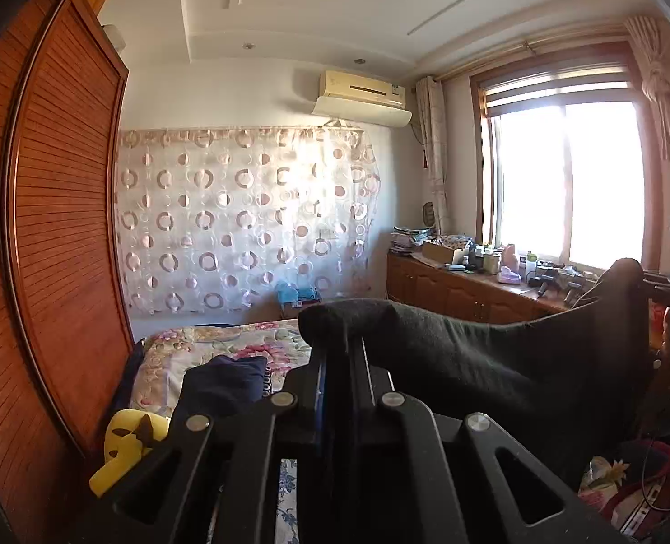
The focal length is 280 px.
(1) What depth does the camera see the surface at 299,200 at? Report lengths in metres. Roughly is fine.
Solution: 2.2 m
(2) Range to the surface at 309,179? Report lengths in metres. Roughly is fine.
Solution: 2.1 m
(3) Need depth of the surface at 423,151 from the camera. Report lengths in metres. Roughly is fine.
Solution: 2.5 m
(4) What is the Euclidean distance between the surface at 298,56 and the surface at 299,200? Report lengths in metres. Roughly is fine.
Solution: 1.3 m
